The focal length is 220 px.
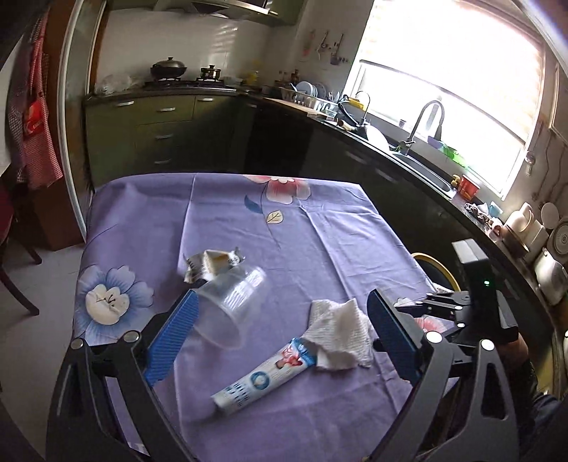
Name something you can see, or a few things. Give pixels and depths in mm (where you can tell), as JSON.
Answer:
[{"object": "red checked apron", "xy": [32, 117]}, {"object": "crumpled white tissue", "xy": [338, 328], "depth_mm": 248}, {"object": "yellow-rimmed trash bin", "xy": [438, 268], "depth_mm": 542}, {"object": "crumpled silver wrapper", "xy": [212, 265], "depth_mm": 259}, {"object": "purple flowered tablecloth", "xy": [319, 227], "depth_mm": 429}, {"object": "clear plastic cup", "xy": [231, 309]}]

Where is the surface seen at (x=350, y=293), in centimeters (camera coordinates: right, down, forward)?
(10.6, 9.4, 31.9)

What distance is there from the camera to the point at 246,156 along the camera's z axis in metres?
1.69

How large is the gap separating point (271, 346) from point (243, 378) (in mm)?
61

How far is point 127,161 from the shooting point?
1291 mm

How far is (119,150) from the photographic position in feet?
3.94

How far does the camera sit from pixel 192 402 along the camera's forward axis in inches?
6.02

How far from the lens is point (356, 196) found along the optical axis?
562 millimetres

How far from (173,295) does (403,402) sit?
331 millimetres

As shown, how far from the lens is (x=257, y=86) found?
73.77 inches

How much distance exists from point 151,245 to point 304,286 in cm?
23.7

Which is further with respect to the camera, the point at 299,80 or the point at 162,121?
the point at 299,80

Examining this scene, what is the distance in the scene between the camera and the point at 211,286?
0.644ft

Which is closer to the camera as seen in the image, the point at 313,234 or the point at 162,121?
the point at 313,234

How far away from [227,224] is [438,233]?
0.83m

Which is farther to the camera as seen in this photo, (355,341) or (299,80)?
(299,80)

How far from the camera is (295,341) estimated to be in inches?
9.03

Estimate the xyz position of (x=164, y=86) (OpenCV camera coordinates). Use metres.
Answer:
(-0.908, -1.129, 1.225)
